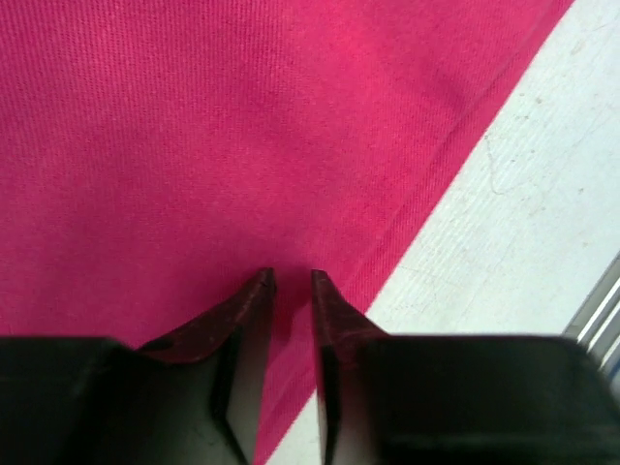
From the camera's point of view, is the spot at column 283, row 23 or the spot at column 58, row 414 farther away? Return JSON. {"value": "spot at column 283, row 23"}
From the camera's point of view, is the spot at column 330, row 263 or the spot at column 263, row 354 farther away? Return JSON. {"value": "spot at column 330, row 263"}
From the camera's point of view, is the spot at column 208, row 157 or the spot at column 426, row 110 farther away? Return JSON. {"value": "spot at column 426, row 110"}
